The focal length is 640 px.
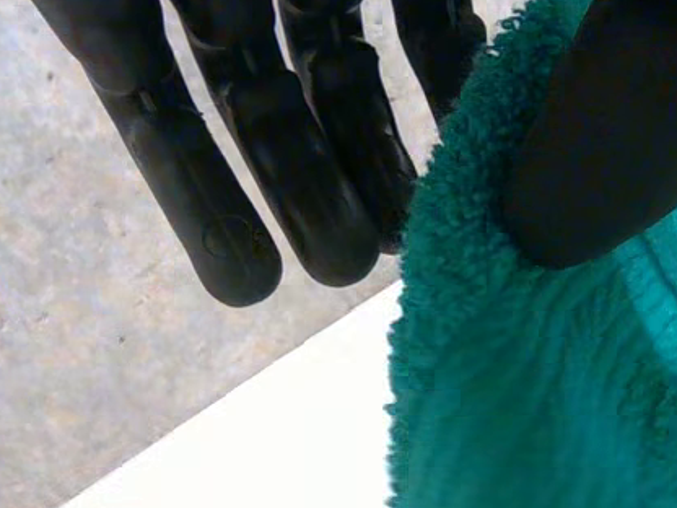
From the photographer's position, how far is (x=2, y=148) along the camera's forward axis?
55.6cm

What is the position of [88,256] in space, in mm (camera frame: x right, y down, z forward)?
(-215, 3, 583)

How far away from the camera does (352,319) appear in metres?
0.65

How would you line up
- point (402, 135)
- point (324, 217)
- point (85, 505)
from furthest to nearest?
point (402, 135) → point (85, 505) → point (324, 217)

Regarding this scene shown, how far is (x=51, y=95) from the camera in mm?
565

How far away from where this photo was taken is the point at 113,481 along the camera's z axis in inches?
22.64

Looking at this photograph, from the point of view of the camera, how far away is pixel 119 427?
1.966 feet

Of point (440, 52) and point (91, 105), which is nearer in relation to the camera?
point (440, 52)

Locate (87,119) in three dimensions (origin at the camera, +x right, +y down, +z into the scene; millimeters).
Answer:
(-212, -113, 576)

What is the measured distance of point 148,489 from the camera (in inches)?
20.40

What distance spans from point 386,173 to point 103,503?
505mm

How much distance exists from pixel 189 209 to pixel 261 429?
0.42 meters

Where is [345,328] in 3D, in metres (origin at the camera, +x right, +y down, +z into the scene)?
(0.008, 0.073, 0.630)

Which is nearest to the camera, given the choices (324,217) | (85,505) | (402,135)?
(324,217)

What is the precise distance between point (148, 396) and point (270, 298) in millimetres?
144

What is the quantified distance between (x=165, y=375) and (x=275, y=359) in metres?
0.10

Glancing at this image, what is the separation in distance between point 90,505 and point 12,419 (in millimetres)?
100

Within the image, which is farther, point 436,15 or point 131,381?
point 131,381

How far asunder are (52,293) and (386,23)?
40.8cm

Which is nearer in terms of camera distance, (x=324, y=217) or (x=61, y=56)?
(x=324, y=217)

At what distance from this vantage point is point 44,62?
562 millimetres

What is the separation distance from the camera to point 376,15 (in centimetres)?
65.9

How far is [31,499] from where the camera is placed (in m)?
0.58
